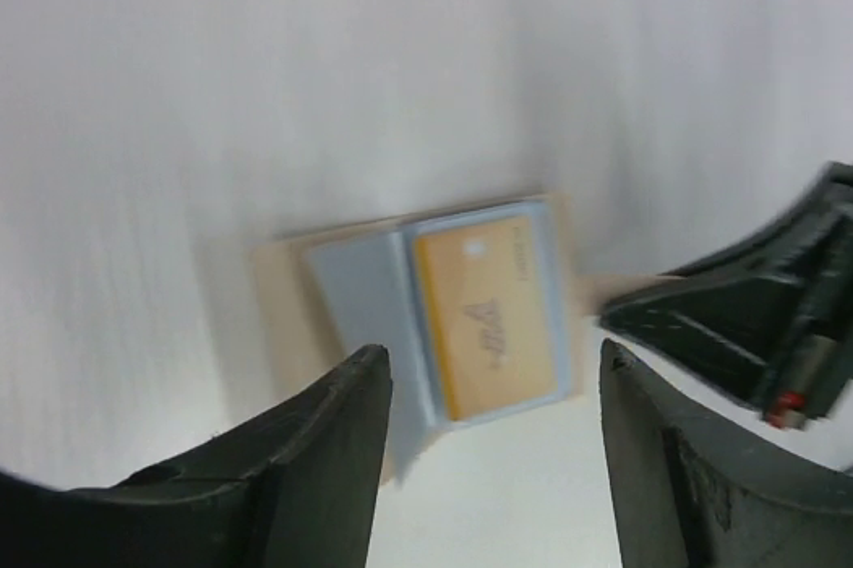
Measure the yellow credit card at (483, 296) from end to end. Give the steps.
Real size ≈ 8.4 cm
Edges: (470, 226), (505, 404)
Size in the image = √((505 − 470)² + (404 − 226)²) = 181 px
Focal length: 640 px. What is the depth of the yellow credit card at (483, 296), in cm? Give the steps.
Depth = focal length × real size / size in the image = 640 × 8.4 / 181 = 29.7 cm
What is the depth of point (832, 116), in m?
0.440
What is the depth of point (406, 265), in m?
0.284
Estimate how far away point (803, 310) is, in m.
0.246
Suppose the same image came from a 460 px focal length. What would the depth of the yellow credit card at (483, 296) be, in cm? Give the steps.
Depth = focal length × real size / size in the image = 460 × 8.4 / 181 = 21.3 cm
